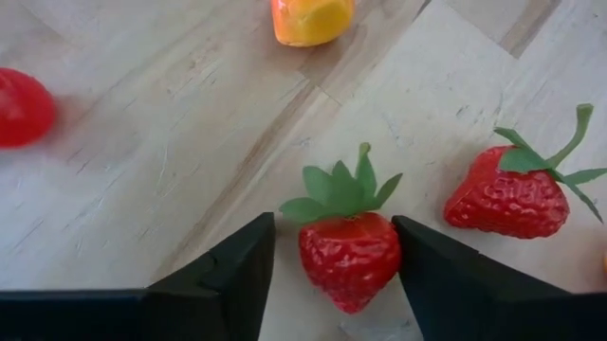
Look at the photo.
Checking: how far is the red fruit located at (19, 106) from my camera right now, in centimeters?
about 9.3 centimeters
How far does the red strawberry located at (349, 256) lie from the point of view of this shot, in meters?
about 0.085 meters
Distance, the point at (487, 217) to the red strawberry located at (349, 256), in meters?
about 0.050 meters
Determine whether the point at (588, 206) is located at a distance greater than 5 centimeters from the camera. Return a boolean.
true
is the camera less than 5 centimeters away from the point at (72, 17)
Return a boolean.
false
